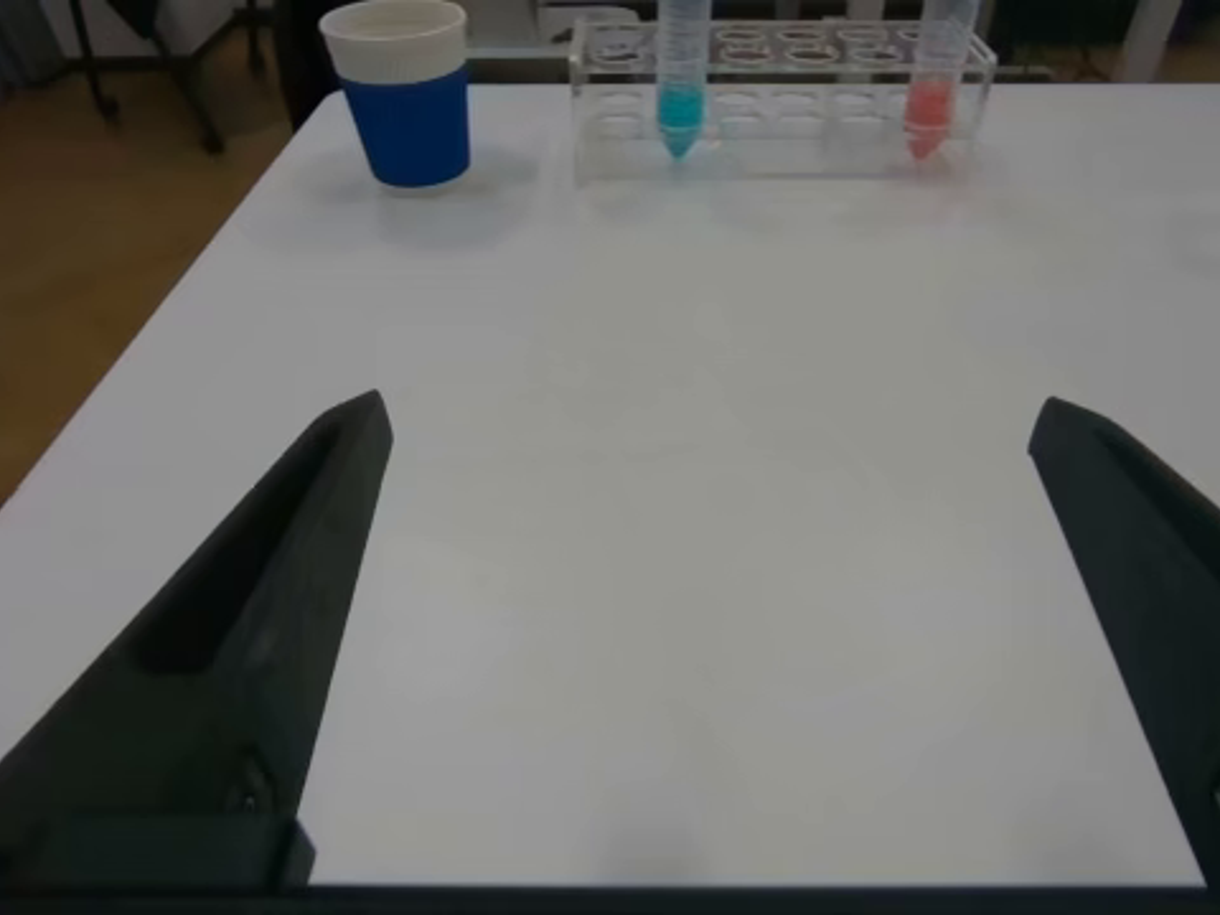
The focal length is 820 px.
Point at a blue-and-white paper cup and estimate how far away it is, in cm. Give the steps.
Position in the image: (397, 49)
Edge pixels: (345, 95), (467, 92)
Apparent size = √((467 - 345)² + (95 - 92)²) = 122 px
True size ≈ 6.6 cm
Depth = focal length · true size / apparent size = 820 · 6.6 / 122 = 44.4 cm
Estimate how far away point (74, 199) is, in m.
2.062
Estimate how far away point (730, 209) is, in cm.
47.7
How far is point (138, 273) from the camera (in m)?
1.802
